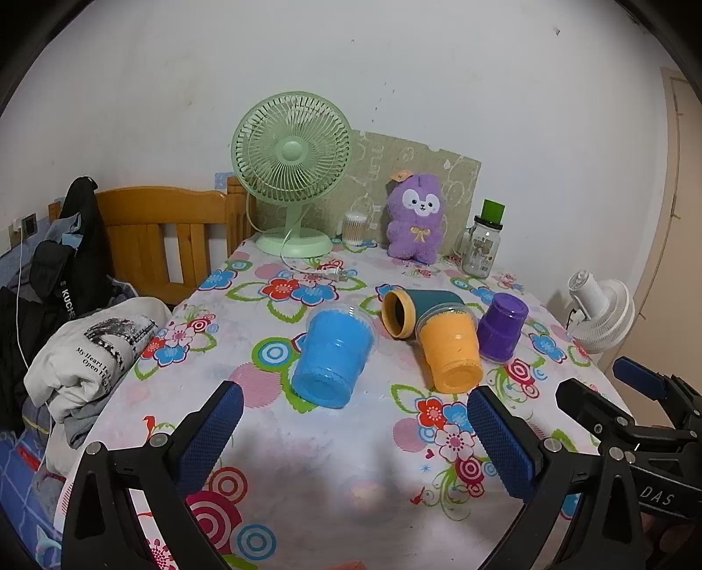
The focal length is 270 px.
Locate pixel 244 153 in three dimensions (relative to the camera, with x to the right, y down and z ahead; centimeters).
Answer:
(-19.0, -26.7, 39.1)

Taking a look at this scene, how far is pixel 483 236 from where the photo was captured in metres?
0.551

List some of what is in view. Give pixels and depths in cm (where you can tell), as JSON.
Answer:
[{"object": "purple plush toy", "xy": [417, 217], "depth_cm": 57.2}, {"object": "glass jar", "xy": [481, 246]}, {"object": "green desk fan", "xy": [292, 176], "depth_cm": 41.7}, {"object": "wooden bedframe", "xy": [154, 237], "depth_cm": 61.3}, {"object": "teal-and-yellow tube", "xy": [413, 309], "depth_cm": 31.8}, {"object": "blue cup", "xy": [331, 355], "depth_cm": 22.3}]

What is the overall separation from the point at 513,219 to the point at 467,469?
0.722m

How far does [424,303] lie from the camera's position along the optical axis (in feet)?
1.085

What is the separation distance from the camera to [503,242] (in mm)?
701

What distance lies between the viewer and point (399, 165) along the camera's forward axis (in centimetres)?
59.9

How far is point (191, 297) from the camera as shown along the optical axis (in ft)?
1.162

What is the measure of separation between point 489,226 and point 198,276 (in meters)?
0.775

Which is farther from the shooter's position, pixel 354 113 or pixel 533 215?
pixel 533 215

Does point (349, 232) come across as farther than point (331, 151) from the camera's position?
Yes

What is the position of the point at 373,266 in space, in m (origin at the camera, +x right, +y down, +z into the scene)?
(0.041, -0.081, 0.548)

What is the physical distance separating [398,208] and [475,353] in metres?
0.430

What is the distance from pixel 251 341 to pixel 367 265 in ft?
1.039

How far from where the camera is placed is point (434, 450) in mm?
206

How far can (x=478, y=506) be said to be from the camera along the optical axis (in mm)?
156

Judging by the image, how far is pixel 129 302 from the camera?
0.480 m

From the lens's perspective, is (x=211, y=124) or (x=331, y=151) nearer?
(x=331, y=151)
